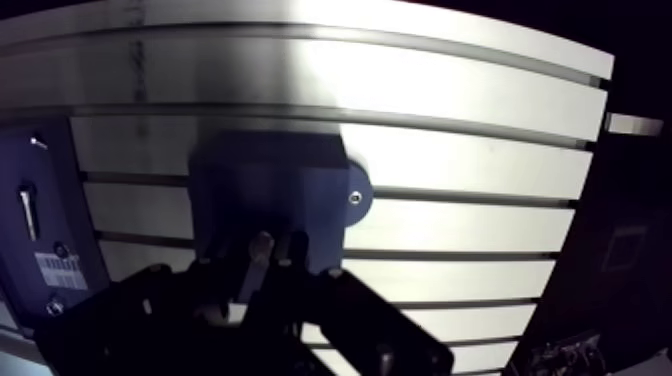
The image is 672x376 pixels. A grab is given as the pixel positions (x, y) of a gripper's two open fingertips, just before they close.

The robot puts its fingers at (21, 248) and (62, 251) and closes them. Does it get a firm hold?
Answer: No

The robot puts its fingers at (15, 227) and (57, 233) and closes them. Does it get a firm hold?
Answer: Yes

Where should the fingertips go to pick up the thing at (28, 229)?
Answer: [[18, 208], [46, 214]]

